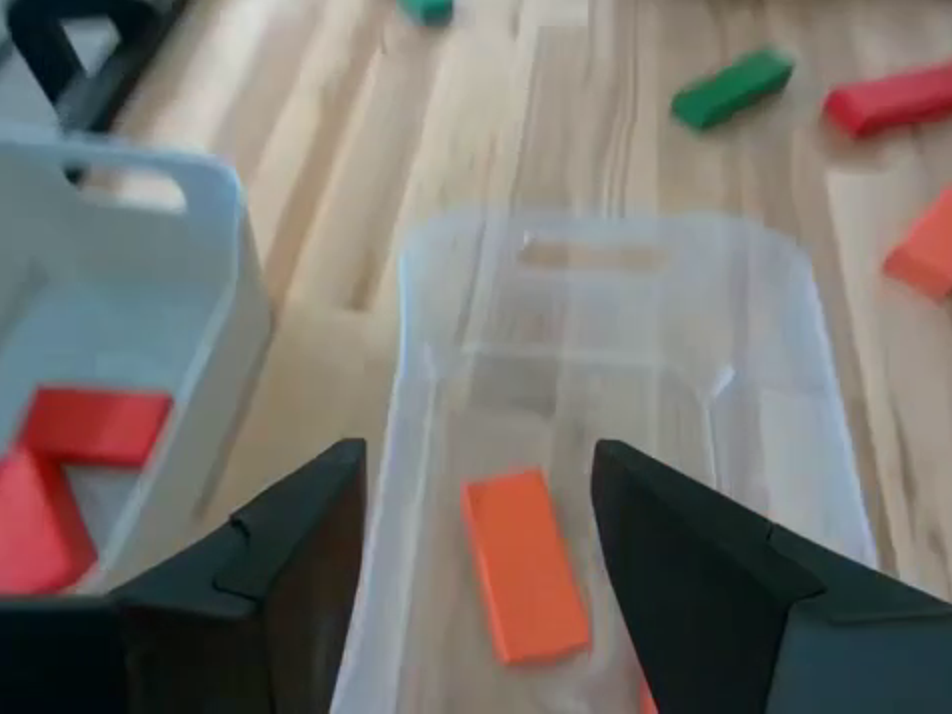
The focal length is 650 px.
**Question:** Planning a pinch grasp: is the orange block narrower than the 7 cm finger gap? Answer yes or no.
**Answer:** yes

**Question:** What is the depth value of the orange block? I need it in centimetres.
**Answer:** roughly 21.5 cm

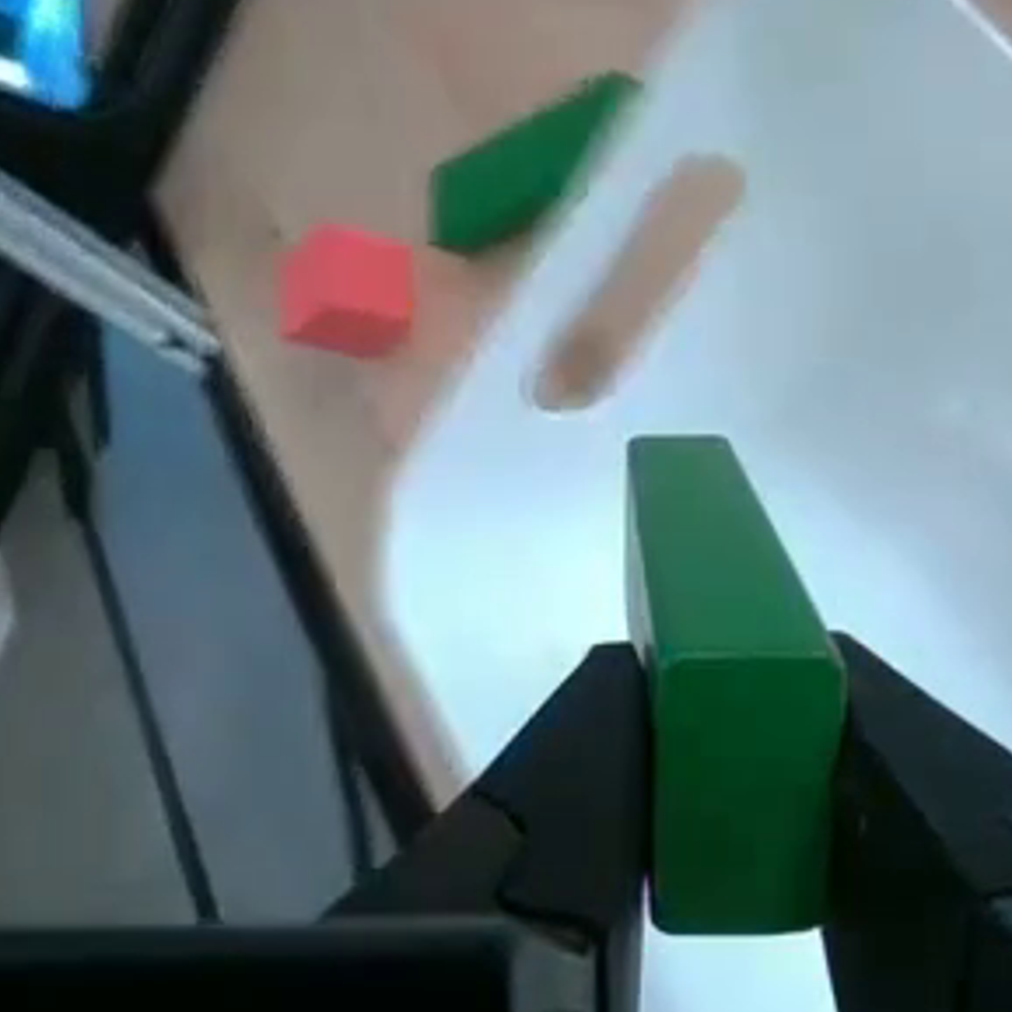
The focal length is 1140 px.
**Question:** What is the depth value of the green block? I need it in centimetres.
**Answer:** roughly 8.5 cm

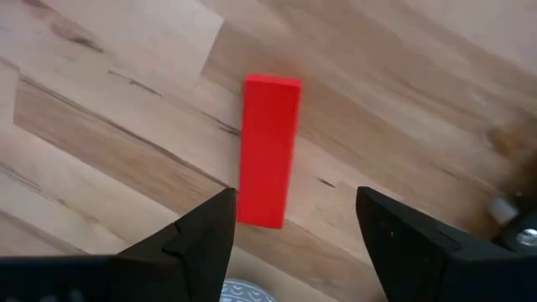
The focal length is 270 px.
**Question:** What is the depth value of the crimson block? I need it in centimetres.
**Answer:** roughly 15.0 cm

